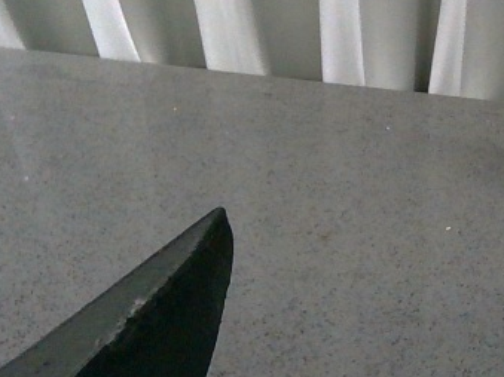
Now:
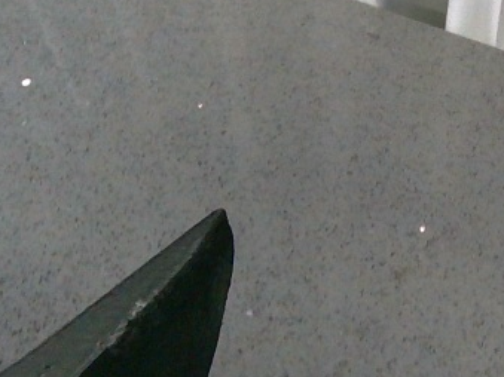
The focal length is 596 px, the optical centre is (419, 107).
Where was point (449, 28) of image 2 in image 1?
[327, 79]
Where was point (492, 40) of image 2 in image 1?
[362, 81]
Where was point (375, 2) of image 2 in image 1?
[262, 71]
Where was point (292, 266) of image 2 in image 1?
[237, 248]
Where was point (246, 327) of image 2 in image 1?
hidden
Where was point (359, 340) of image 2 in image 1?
[303, 282]
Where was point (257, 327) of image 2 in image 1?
hidden
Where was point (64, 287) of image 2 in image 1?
[43, 301]
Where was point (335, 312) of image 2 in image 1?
[280, 269]
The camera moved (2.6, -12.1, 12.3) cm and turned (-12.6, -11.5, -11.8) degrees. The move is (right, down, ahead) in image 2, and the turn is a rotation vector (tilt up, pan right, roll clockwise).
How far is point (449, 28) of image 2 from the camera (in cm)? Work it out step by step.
Match in image 1: (327, 79)
Lens distortion: small
Without the rotation = (327, 79) rotated by (12.6, 11.5, 11.8) degrees = (468, -61)
Disparity in y = -61 - 28 = -89 px
Pixels from centre = -61 - 107 = -168 px
Depth = (focal length * move down - pixels from centre * move ahead) / disparity = (596 * (-12.1) - (-168) * 12.3) / (-89) = (-7211.6 - (-2066.4)) / (-89) = -5145.2 / (-89) = 57.8 cm
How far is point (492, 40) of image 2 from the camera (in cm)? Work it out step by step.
Match in image 1: (362, 81)
Lens distortion: small
Without the rotation = (362, 81) rotated by (12.6, 11.5, 11.8) degrees = (503, -53)
Disparity in y = -53 - 40 = -93 px
Pixels from centre = -53 - 107 = -160 px
Depth = (focal length * move down - pixels from centre * move ahead) / disparity = (596 * (-12.1) - (-160) * 12.3) / (-93) = (-7211.6 - (-1968)) / (-93) = -5243.6 / (-93) = 56.4 cm
